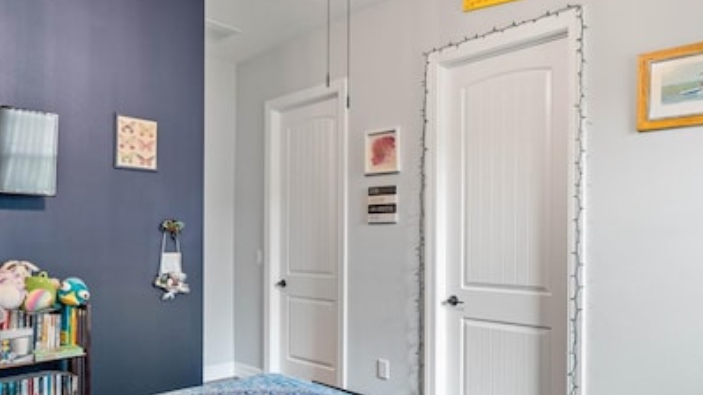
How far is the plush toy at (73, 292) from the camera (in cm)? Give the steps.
Edge pixels: (57, 292), (90, 292)
Actual size ≈ 15.8 cm
Apparent size = 90 - 57 = 33 px
Focal length ≈ 520 px
Distance = focal length * actual size / apparent size = 520 * 15.8 / 33 = 249.0 cm
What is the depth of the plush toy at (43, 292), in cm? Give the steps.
Edge pixels: (41, 271), (41, 311)
Actual size ≈ 18.0 cm
Apparent size = 311 - 271 = 40 px
Distance = focal length * actual size / apparent size = 520 * 18.0 / 40 = 234.0 cm
